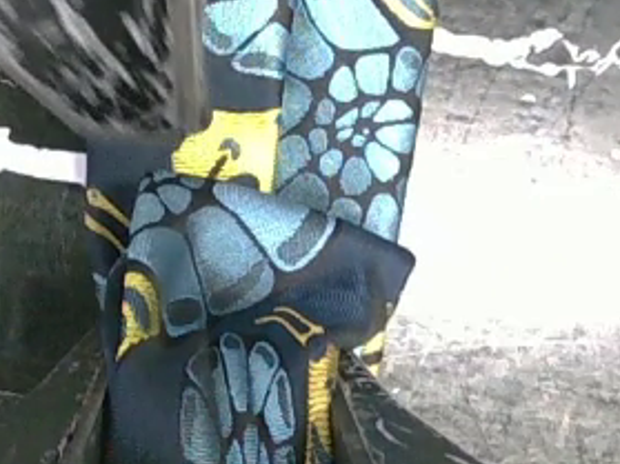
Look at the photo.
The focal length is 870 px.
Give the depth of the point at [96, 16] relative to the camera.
around 8 cm
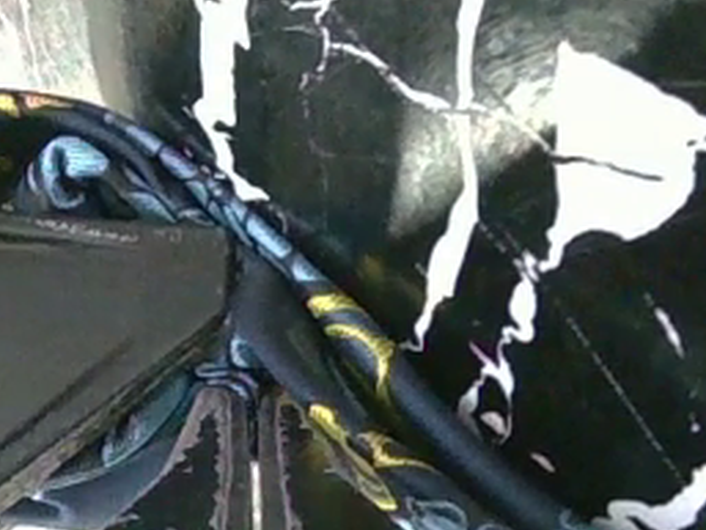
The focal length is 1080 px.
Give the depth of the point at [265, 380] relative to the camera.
around 14 cm
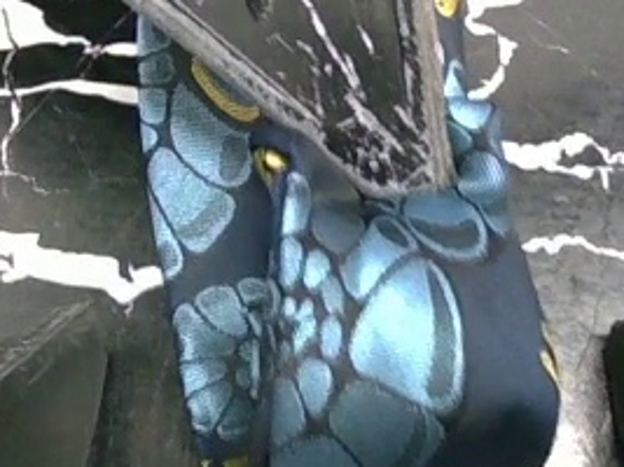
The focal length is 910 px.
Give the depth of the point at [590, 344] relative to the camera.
around 15 cm
